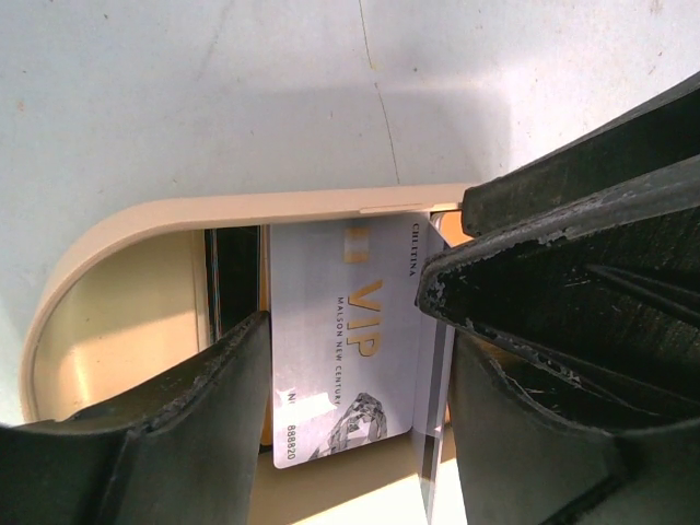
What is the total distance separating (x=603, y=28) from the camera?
214mm

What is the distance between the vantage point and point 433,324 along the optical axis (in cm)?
15.1

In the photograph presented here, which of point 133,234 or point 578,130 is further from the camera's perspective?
point 578,130

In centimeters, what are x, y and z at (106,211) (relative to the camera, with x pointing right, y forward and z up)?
(-7.2, 13.9, 1.5)

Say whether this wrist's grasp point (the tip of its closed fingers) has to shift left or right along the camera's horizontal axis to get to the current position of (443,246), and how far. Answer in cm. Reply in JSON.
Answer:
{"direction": "right", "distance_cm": 2.7}

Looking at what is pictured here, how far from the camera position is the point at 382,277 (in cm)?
15.0

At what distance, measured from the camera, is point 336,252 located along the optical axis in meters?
0.14

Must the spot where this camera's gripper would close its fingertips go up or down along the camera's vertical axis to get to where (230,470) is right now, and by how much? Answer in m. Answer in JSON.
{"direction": "down", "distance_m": 0.025}

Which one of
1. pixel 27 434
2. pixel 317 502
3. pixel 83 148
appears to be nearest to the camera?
pixel 27 434

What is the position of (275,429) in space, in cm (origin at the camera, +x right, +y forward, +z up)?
(-2.4, 14.9, -5.3)

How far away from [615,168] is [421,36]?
0.289 feet

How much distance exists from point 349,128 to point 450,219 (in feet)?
0.16

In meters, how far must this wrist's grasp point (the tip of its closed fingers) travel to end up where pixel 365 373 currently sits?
0.02

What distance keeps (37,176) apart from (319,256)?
0.08 meters

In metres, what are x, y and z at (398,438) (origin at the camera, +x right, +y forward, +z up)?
(0.018, 0.174, -0.065)

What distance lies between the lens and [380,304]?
153mm

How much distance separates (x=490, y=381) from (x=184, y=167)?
109 mm

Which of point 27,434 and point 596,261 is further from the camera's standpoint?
point 596,261

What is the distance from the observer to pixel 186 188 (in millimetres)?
148

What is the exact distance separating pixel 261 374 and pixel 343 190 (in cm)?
6.9

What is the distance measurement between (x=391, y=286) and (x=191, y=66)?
9.0cm

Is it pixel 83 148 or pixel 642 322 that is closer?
pixel 642 322

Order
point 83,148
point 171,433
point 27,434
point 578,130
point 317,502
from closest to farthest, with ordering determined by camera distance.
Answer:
point 27,434
point 171,433
point 83,148
point 317,502
point 578,130

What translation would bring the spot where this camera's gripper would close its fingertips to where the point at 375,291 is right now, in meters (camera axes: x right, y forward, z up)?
(0.006, 0.002, 0.009)

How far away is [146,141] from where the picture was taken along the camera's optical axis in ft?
0.46

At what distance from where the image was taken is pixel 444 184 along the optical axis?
7.48 inches

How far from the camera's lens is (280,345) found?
0.469 feet
